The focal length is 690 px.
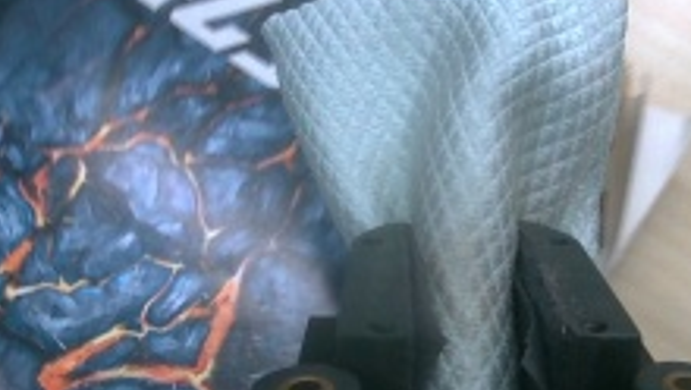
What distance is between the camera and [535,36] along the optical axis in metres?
0.110

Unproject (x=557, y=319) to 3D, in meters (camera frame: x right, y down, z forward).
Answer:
(0.024, 0.014, 0.075)

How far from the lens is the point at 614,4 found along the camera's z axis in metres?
0.125

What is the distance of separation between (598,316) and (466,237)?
0.023 metres

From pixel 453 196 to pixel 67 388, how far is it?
94mm

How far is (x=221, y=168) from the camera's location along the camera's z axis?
16.7 centimetres

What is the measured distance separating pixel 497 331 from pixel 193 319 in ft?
0.265

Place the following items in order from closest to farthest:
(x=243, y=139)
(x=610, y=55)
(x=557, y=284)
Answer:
(x=557, y=284) → (x=610, y=55) → (x=243, y=139)

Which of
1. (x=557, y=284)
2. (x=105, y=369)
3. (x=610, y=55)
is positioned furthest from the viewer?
(x=105, y=369)

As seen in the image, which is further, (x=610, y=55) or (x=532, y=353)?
(x=610, y=55)

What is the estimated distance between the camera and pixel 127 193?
6.47 inches

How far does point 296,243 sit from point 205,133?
38 millimetres

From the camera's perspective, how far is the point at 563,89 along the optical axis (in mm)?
112

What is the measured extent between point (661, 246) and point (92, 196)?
0.140m

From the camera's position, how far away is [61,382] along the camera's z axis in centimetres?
14.3

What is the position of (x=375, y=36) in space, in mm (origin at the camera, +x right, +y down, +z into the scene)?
(6, -30, 132)

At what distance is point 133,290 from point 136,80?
0.191ft

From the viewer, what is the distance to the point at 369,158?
12.3 centimetres

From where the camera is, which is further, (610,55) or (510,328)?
(610,55)

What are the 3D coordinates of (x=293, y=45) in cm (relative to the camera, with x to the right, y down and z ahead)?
(-1.0, -3.0, 14.0)

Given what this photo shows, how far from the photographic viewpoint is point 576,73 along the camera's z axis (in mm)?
114

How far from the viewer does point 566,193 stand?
0.117m
